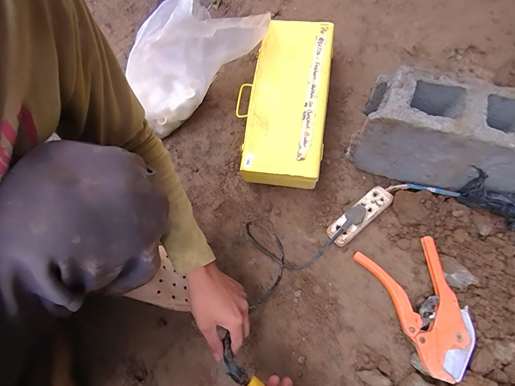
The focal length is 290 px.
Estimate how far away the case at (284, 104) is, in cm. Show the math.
Opposite edges: (290, 21), (274, 185)
Physical size across the line of sight ≈ 36.2 cm
Size in the image = √((290 - 274)² + (185 - 21)²) = 165 px
Depth = focal length · physical size / size in the image = 290 · 36.2 / 165 = 63.6 cm
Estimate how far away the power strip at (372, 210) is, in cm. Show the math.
Opposite edges: (334, 242), (389, 192)
Physical size across the line of sight ≈ 14.6 cm
Size in the image = √((389 - 334)² + (242 - 192)²) = 74 px
Depth = focal length · physical size / size in the image = 290 · 14.6 / 74 = 57.2 cm
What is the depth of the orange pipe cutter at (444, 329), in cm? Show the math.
Opposite edges: (359, 251), (443, 381)
Physical size across the line of sight ≈ 25.8 cm
Size in the image = √((443 - 359)² + (381 - 251)²) = 155 px
Depth = focal length · physical size / size in the image = 290 · 25.8 / 155 = 48.3 cm
